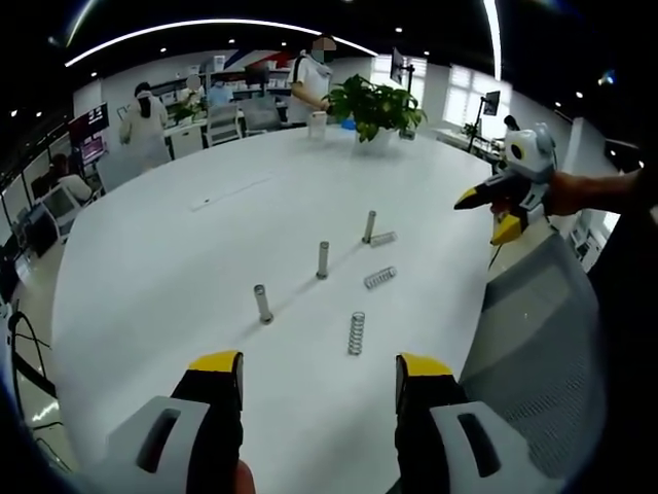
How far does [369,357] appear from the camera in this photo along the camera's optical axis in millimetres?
217

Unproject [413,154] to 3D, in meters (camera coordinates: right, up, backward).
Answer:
(0.435, 0.490, -0.905)

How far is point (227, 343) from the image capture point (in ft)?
0.72

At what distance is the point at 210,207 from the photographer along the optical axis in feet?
1.43

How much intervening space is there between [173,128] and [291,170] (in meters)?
3.29

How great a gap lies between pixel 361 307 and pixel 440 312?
11.5 centimetres

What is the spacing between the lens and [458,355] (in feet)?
0.70

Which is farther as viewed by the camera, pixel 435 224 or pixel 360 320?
pixel 435 224

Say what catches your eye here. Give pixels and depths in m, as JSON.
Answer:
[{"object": "leafy potted plant", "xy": [379, 102], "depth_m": 0.606}]

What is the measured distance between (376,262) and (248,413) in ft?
0.88

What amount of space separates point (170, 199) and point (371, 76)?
20.418ft

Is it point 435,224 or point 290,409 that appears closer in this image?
point 290,409

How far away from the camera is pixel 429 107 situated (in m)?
4.07

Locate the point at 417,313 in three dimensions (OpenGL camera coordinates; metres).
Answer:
(0.125, -0.075, -0.263)

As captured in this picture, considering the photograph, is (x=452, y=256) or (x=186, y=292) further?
(x=452, y=256)

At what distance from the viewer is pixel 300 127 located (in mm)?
1455

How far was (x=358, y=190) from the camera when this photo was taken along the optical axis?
1.700 ft

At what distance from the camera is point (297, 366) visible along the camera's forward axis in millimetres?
207
